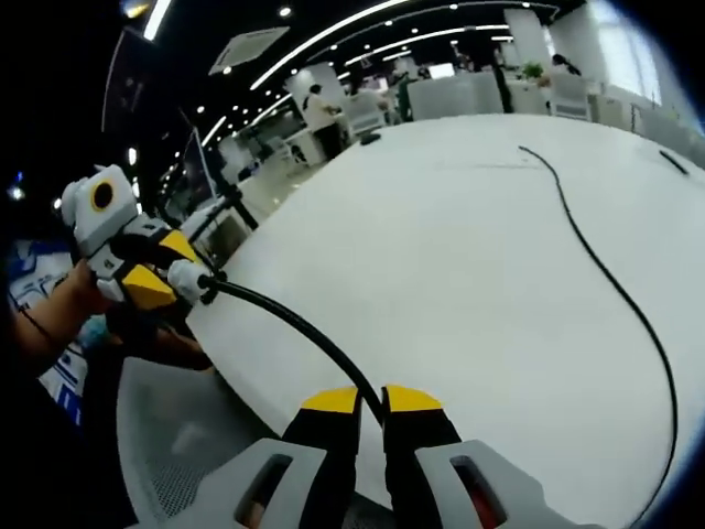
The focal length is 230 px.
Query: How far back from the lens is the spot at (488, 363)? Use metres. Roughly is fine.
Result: approx. 0.18 metres
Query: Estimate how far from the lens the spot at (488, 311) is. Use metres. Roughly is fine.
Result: approx. 0.21 metres
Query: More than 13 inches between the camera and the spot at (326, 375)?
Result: no
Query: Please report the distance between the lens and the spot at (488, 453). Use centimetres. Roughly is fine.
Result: approx. 4 centimetres
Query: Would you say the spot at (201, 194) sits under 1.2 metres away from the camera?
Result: yes
